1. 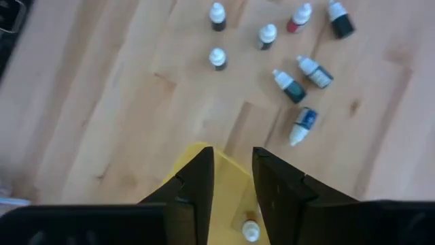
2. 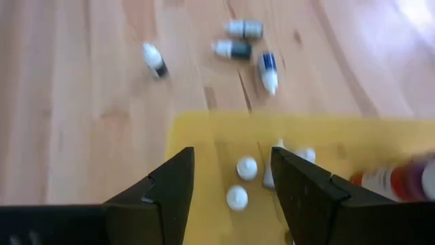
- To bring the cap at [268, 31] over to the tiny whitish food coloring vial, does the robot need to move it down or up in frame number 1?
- down
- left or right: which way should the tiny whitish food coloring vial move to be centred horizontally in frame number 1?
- left
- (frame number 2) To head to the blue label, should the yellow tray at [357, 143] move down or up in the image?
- up
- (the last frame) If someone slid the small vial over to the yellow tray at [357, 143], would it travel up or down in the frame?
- down
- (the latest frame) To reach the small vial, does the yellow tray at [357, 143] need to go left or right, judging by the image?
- left
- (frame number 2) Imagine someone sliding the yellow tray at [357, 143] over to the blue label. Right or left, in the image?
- left
